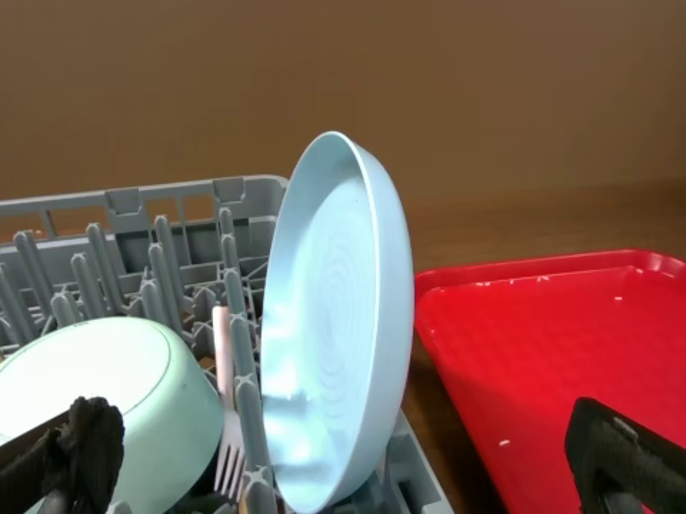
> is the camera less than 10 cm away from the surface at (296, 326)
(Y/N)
N.
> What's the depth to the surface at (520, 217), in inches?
23.3 in.
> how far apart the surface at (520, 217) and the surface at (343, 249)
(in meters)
Estimated: 0.402 m.
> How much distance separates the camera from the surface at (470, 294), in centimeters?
44.2 cm.
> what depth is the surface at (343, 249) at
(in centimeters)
That's 26.4 cm.
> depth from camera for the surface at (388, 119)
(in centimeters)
I'd say 59.3 cm.
